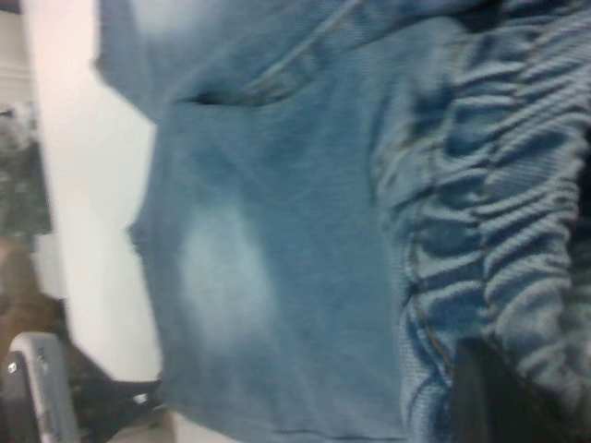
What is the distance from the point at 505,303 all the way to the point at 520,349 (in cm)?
1.0

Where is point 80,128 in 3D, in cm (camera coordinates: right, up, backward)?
(-23.1, 10.8, -62.3)

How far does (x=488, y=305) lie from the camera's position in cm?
11.8

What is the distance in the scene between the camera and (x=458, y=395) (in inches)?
4.47

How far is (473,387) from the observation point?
0.339 feet

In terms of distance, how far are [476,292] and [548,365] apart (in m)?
0.020

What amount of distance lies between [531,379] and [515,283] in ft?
0.063

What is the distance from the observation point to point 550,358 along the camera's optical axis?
109 millimetres

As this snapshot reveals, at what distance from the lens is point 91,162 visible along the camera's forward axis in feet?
1.985

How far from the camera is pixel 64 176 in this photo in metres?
0.718

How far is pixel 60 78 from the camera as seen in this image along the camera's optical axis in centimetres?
66.8

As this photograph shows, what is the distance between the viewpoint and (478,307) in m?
0.120

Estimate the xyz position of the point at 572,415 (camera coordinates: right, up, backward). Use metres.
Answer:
(0.050, -0.033, -0.100)

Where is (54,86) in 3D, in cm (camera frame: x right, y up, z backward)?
(-28.8, 17.2, -69.4)

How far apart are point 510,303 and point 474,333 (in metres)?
0.011

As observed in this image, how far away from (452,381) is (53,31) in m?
0.684

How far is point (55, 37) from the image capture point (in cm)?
65.9
